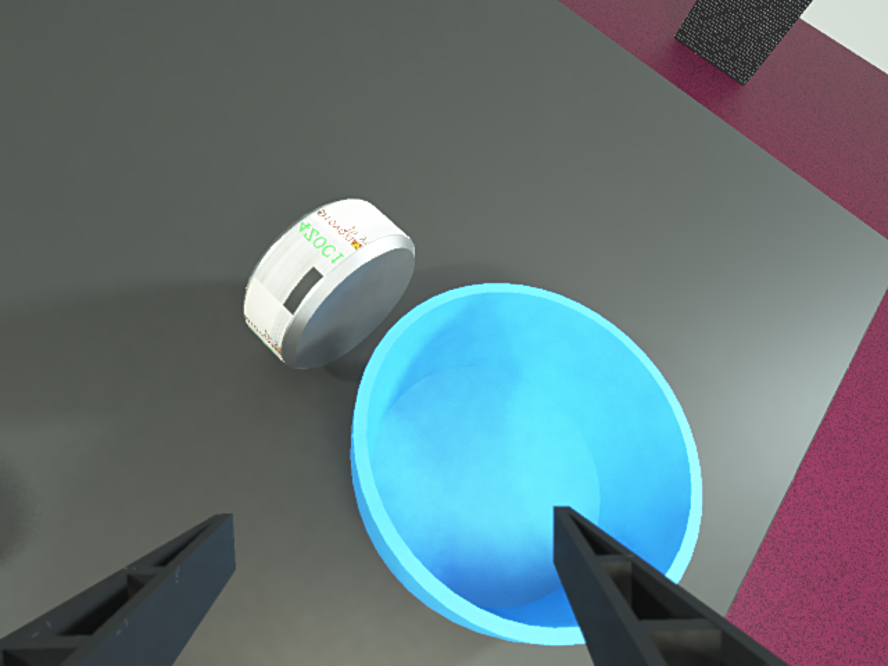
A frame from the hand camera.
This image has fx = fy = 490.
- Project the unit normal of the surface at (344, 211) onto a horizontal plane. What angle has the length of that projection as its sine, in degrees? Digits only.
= 13
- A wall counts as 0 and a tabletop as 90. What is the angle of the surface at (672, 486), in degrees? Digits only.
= 2
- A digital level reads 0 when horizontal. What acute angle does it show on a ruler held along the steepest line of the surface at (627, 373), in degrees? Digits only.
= 88
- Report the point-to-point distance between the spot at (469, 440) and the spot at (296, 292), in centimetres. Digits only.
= 12.0
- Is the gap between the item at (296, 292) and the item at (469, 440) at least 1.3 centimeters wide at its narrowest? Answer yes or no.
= Yes.
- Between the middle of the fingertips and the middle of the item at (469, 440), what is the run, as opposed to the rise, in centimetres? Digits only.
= 8.7
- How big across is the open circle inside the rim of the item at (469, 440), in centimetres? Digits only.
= 14.0
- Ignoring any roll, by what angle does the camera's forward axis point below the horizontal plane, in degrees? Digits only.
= 56
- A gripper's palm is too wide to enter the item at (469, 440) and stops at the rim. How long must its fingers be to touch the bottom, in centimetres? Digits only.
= 6.2
